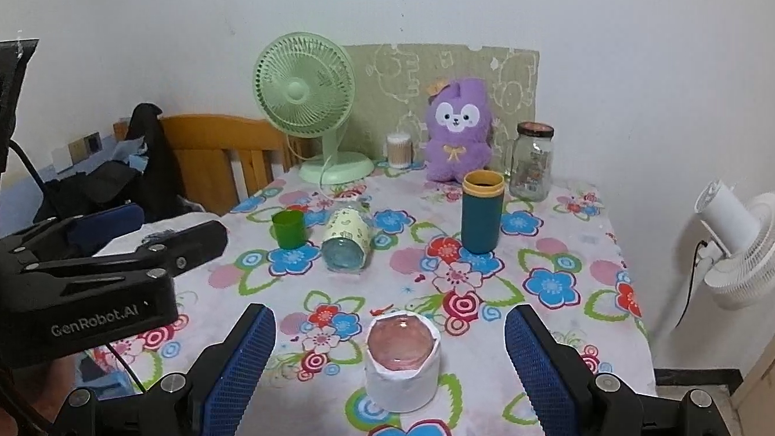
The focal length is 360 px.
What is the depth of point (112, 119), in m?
1.179
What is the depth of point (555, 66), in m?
0.658
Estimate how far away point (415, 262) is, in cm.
50.2
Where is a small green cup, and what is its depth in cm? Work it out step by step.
Position in the image: (290, 221)
Opposite edges: (287, 209), (291, 249)
Apparent size = √((291 - 287)² + (249 - 209)²) = 40 px
Physical size ≈ 6.5 cm
Depth = focal length × physical size / apparent size = 360 × 6.5 / 40 = 58.5 cm
